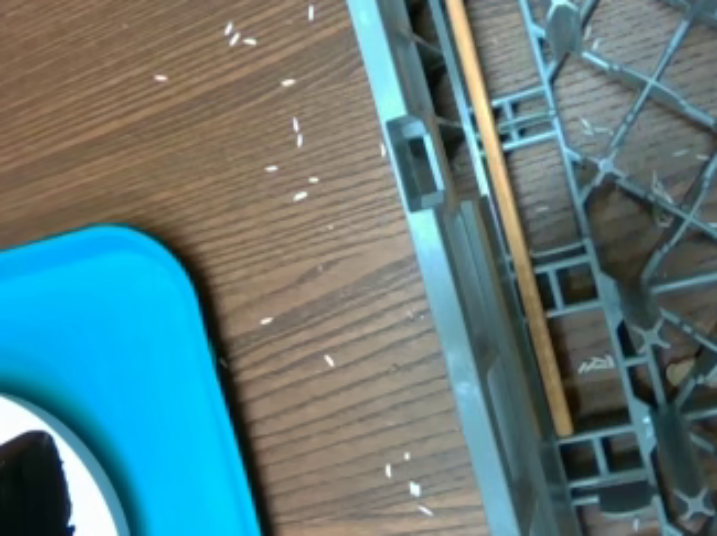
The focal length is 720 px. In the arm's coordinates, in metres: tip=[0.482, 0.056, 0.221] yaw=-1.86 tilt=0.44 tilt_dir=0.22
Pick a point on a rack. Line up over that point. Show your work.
Rack: at (700, 80)
Going straight down, the gripper lands at: (516, 273)
Error right in the image ~ 0.070 m
Error up in the image ~ 0.079 m
Image right, in the arm's axes = (cos(yaw), sin(yaw)) = (cos(-1.86), sin(-1.86)) = (-0.285, -0.958)
Image up, in the arm's axes = (-sin(yaw), cos(yaw)) = (0.958, -0.285)
Move = error right * image right + error up * image up = 0.070 * (-0.285, -0.958) + 0.079 * (0.958, -0.285) = (0.056, -0.090) m
Goal = tip + move = (0.482, 0.056) + (0.056, -0.090) = (0.538, -0.034) m
Length of the move = sqrt(0.056**2 + (-0.090)**2) = 0.106 m
Already lined up (within 0.02 m)? 0.106 >= 0.02, so no
